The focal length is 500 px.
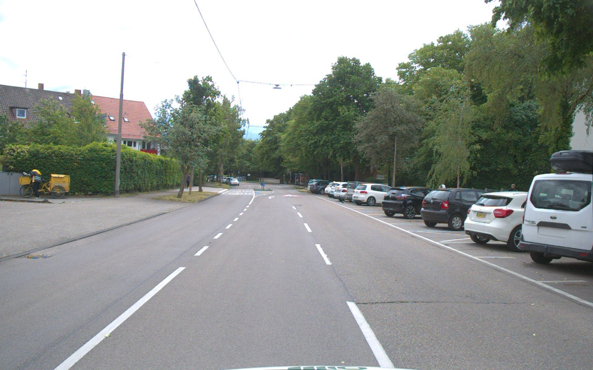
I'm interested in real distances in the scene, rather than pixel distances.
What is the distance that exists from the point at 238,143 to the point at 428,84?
33.6 meters

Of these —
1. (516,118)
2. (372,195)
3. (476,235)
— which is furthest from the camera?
(516,118)

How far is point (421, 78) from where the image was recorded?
2054 inches

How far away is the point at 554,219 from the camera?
9509 millimetres

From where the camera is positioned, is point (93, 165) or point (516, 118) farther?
point (516, 118)

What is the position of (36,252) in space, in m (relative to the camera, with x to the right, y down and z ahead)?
(-5.46, 1.38, 10.31)

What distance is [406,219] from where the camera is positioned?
2209 centimetres

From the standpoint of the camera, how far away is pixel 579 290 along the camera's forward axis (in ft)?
24.5

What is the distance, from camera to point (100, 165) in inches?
1170

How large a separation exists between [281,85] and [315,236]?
1851cm

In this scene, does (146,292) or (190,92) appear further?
(190,92)

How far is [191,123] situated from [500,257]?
75.6ft

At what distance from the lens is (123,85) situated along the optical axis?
99.1 feet

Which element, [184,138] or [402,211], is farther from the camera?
[184,138]

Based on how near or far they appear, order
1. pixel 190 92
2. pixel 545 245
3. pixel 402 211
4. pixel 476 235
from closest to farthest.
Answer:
pixel 545 245 < pixel 476 235 < pixel 402 211 < pixel 190 92

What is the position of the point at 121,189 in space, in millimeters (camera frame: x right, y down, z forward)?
(-11391, 445, 31572)

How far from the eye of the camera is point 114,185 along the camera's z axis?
30.3 m

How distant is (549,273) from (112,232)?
1139 centimetres

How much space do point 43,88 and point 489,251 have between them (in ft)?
227

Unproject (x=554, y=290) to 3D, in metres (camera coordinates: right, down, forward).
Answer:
(3.77, 1.54, 7.41)

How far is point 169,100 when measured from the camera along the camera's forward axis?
3131 centimetres

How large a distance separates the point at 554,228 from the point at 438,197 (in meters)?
8.71

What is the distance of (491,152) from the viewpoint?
4419cm
